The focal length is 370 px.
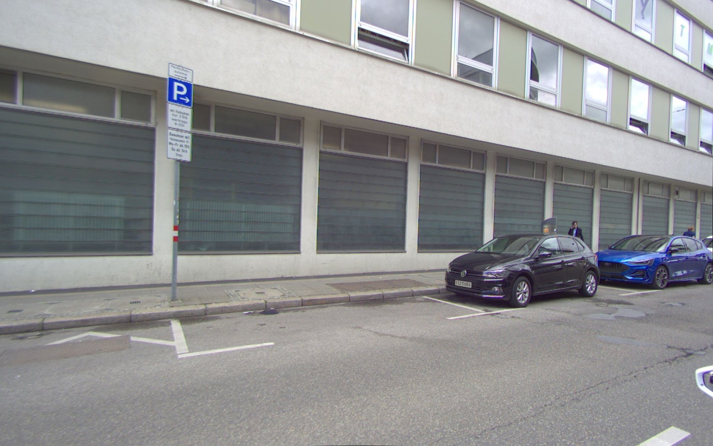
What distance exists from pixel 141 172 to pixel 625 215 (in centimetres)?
2018

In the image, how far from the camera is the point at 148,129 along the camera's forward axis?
7.85m

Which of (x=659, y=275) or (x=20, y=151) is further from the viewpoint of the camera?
(x=659, y=275)

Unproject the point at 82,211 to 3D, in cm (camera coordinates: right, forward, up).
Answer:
(-561, 741, 28)

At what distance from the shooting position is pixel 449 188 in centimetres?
1223

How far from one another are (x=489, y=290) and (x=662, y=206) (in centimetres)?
1871

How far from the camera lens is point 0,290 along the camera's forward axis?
667cm

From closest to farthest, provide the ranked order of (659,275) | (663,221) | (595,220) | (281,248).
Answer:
1. (281,248)
2. (659,275)
3. (595,220)
4. (663,221)

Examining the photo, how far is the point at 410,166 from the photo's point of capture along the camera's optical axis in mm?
11234

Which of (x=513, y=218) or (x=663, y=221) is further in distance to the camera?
(x=663, y=221)

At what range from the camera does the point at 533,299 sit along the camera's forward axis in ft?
25.2

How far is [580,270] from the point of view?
8.66m

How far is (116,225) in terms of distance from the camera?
7.67 meters

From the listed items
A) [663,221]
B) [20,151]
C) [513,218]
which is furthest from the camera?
[663,221]

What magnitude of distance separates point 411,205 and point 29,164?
29.6 feet

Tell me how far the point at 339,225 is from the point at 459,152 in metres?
5.46

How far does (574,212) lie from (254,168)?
1362cm

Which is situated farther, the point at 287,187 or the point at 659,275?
the point at 659,275

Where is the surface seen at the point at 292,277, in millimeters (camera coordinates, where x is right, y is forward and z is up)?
(-1613, 8871, -1212)

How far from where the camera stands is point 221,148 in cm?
859

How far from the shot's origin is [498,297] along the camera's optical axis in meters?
7.72

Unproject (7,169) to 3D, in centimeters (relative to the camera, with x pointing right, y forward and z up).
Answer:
(-650, 676, 100)

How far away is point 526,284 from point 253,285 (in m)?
5.72
